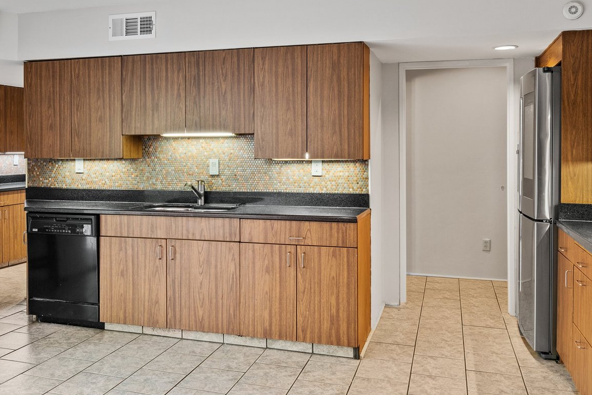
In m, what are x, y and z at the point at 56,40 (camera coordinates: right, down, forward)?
(-2.07, -1.35, 4.75)

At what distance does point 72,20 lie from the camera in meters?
4.70

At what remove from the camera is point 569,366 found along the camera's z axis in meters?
3.60

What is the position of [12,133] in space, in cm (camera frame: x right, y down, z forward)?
(-350, -80, 685)

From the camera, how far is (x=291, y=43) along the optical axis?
14.0 ft

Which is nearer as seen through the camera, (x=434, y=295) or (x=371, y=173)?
(x=371, y=173)

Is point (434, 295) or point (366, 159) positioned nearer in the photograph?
point (366, 159)

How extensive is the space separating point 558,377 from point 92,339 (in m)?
3.18

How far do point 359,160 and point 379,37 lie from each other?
907 mm

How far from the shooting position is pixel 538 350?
13.3 feet

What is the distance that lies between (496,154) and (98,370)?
4.45m

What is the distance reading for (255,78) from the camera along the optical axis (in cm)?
439

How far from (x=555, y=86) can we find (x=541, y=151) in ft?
1.39

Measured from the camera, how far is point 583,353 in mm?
3214

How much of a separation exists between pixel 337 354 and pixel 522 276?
1463mm

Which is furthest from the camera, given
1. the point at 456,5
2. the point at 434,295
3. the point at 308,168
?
the point at 434,295

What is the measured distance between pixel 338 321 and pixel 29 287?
253 centimetres

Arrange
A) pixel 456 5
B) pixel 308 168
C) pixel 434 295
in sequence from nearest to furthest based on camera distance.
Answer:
pixel 456 5, pixel 308 168, pixel 434 295

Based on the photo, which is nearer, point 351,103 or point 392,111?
point 351,103

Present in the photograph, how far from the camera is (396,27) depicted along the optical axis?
13.3 ft

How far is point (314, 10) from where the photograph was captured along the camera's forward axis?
13.8 ft

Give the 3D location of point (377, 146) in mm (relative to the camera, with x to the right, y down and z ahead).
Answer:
(661, -441, 4829)

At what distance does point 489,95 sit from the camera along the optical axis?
6.14 metres
